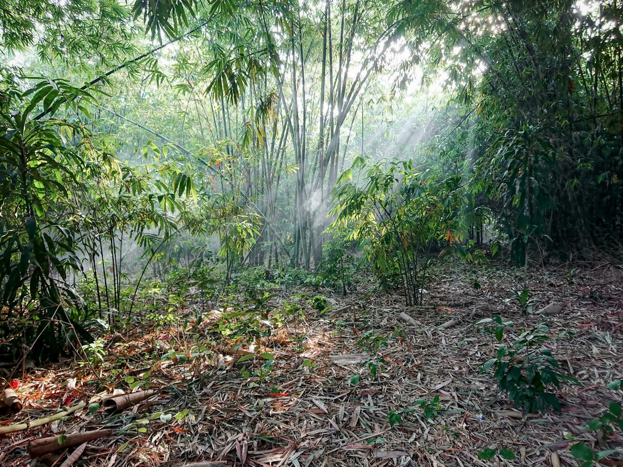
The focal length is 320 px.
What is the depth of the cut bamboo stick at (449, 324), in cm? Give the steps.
Edge pixels: (438, 329), (458, 319)
Real size: about 12.7 cm
Apparent size = sqrt((458 - 438)^2 + (329 - 319)^2) = 22 px
Depth = focal length * real size / apparent size = 320 * 12.7 / 22 = 184.7 cm
